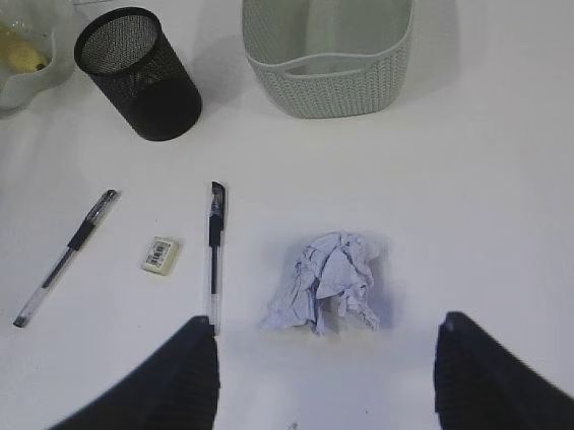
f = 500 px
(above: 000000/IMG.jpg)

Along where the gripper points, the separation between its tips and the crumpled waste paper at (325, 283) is 0.234 m.
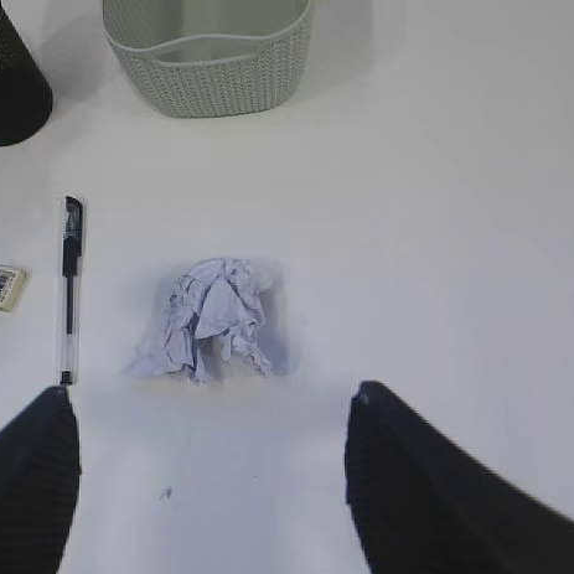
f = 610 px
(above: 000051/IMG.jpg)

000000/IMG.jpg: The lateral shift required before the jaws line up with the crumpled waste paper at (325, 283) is 0.006 m to the right.
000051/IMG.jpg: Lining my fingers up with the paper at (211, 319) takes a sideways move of 0.007 m to the right.
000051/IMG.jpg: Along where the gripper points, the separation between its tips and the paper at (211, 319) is 0.239 m.
